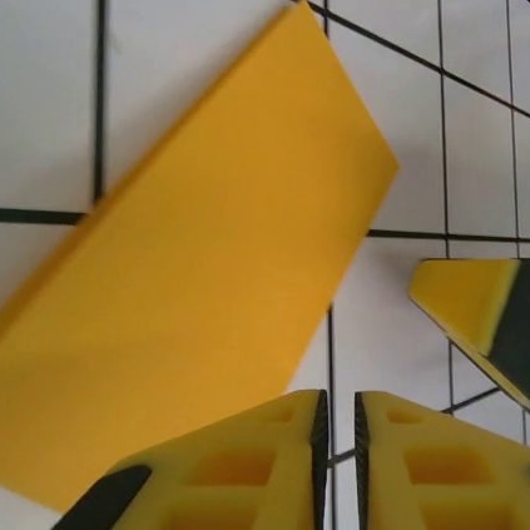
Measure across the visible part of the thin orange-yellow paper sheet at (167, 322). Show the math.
True span ~ 19.0 cm
Opposite edges: (11, 489), (366, 112)
Span in pixels = sqrt((366 - 11)**2 + (489 - 112)**2) = 518 px
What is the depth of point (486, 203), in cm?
33.3
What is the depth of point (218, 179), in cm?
16.9
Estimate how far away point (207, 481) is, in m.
0.069
